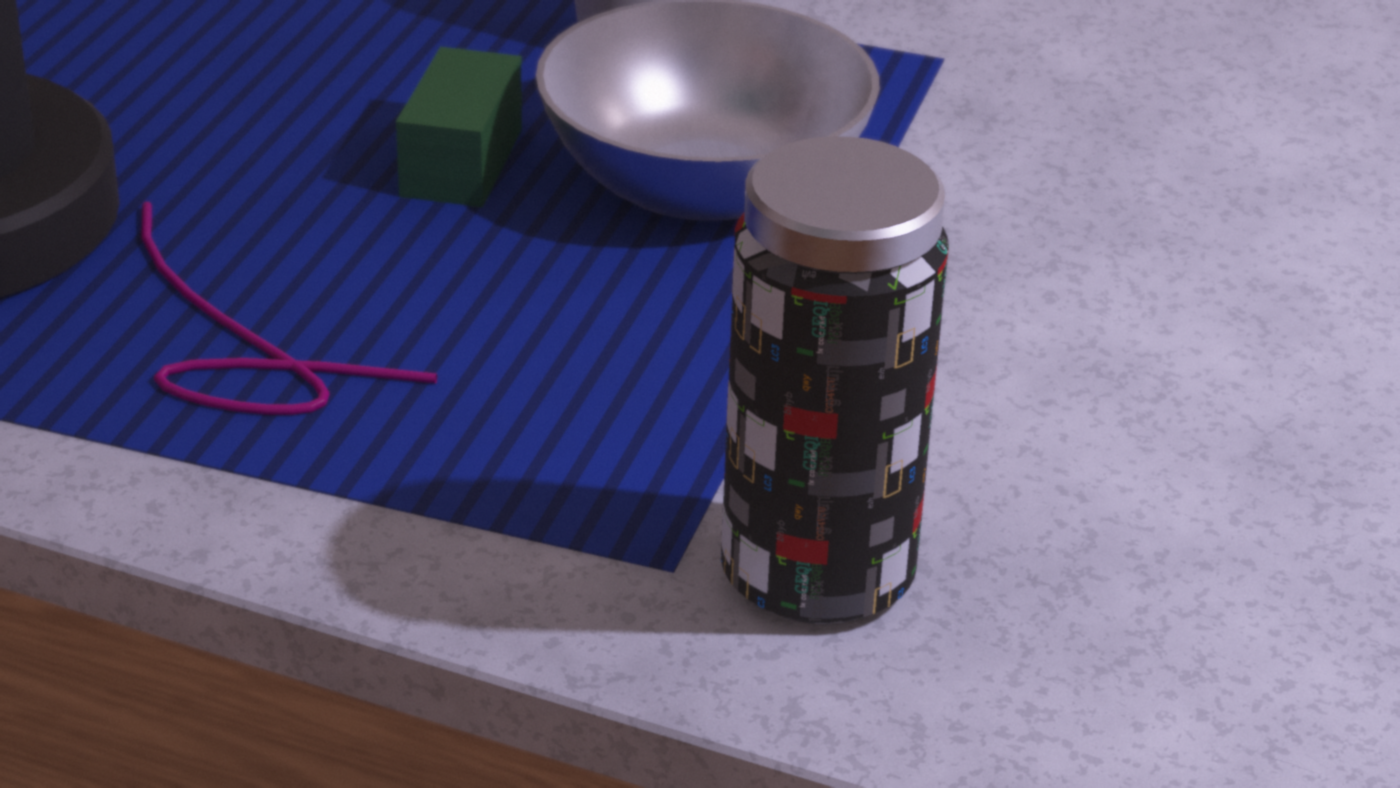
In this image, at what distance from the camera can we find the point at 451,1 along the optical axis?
1.222m

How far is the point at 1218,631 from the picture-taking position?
2.829ft

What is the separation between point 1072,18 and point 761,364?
1.587 feet

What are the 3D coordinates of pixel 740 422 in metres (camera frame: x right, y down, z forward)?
(0.013, 0.009, 0.826)

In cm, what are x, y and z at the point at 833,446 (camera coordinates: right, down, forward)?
(4.2, 1.6, 81.0)

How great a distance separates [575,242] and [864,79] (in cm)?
14.0

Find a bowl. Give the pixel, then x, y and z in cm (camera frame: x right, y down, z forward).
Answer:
[699,97], at (0.0, -12.8, 112.2)

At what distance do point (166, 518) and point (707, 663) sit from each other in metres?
0.199

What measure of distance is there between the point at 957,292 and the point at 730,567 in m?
0.214

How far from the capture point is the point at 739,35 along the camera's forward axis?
112.0cm

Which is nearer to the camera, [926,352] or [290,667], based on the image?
[926,352]

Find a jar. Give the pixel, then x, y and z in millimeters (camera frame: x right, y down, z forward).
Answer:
[832,376], at (41, -5, 795)

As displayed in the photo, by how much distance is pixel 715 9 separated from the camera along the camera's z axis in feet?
3.670

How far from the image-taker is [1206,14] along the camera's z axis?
1237mm

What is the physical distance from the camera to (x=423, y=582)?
34.29 inches

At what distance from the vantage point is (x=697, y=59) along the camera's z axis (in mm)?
1123

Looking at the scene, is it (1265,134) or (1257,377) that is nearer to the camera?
(1257,377)

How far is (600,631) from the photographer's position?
2.798 ft

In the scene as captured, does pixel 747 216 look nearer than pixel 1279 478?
Yes
